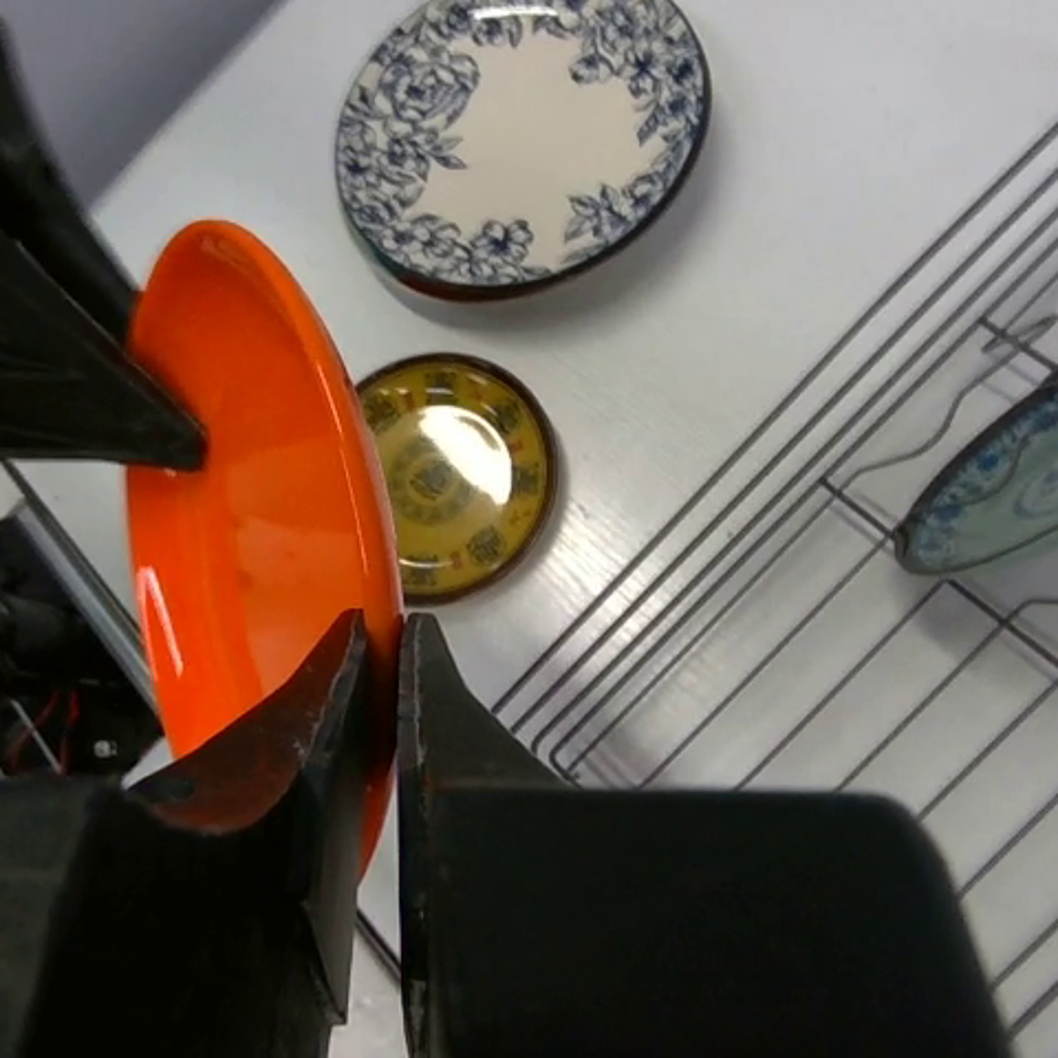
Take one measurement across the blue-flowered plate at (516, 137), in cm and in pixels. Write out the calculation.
Real span ≈ 21.3 cm
Edges: (336, 148), (697, 148)
Apparent span = 697 − 336 = 361 px
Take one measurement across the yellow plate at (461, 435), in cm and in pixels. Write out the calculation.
Real span ≈ 13.4 cm
Edges: (443, 356), (492, 577)
Apparent span = √((492 − 443)² + (577 − 356)²) = 226 px
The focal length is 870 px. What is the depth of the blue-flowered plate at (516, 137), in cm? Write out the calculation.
Depth = focal length × real span ÷ apparent span = 870 × 21.3 ÷ 361 = 51.3 cm
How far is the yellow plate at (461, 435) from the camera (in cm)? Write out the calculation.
Depth = focal length × real span ÷ apparent span = 870 × 13.4 ÷ 226 = 51.6 cm
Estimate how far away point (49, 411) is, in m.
0.230
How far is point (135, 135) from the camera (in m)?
0.673
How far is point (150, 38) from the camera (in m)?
0.634
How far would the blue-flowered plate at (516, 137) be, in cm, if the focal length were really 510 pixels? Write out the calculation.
Depth = focal length × real span ÷ apparent span = 510 × 21.3 ÷ 361 = 30.1 cm
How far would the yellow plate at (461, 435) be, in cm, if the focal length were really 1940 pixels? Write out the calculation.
Depth = focal length × real span ÷ apparent span = 1940 × 13.4 ÷ 226 = 115.0 cm
